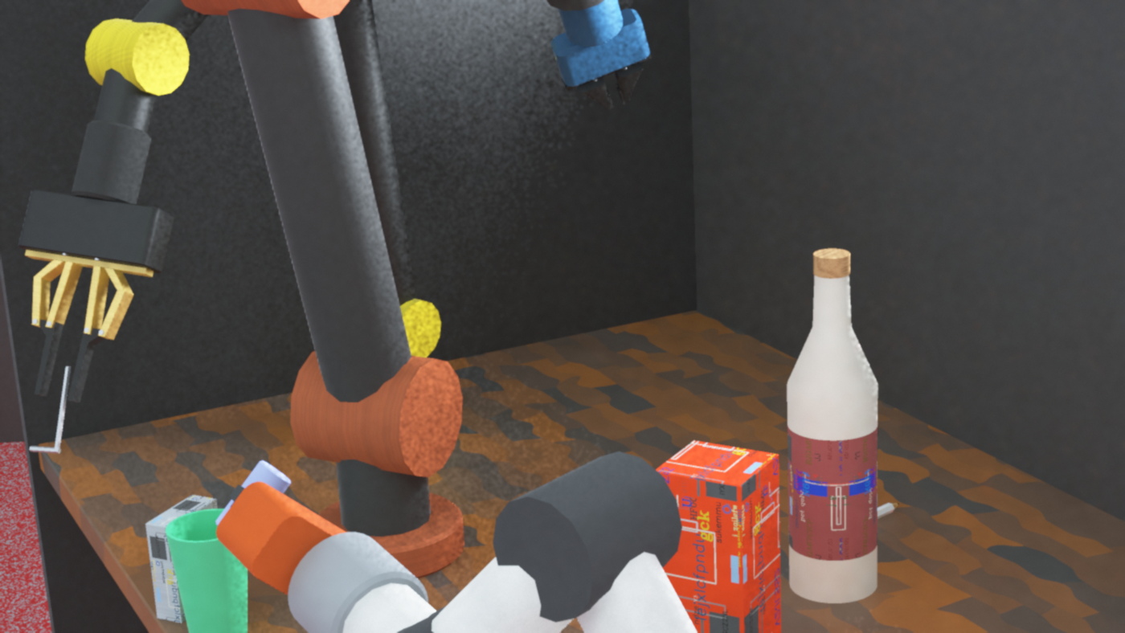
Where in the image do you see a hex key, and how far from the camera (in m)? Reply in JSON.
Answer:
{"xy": [60, 419], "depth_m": 1.722}

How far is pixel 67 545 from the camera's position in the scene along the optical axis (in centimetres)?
213.9

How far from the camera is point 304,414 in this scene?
171.2 centimetres

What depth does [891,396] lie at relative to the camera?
207.8 centimetres

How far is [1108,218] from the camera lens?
1716 millimetres

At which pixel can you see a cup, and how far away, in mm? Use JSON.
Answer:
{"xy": [207, 575], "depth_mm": 1582}

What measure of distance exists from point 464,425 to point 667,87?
524mm

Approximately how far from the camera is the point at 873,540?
1.640 meters

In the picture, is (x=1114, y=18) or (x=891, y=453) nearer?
(x=1114, y=18)

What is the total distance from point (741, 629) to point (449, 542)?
38.7 cm

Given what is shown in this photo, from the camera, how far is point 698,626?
4.770 ft

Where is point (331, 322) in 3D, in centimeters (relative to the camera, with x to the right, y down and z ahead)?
(-19.9, 0.5, 164.8)

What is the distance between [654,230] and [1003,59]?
2.168ft

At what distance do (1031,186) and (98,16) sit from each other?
969 mm

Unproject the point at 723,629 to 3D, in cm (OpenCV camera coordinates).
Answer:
(12.1, 23.6, 144.3)

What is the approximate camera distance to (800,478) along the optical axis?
1621 mm

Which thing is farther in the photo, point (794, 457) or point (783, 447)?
point (783, 447)

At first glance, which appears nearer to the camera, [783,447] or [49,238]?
[49,238]

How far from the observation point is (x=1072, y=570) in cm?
167.8
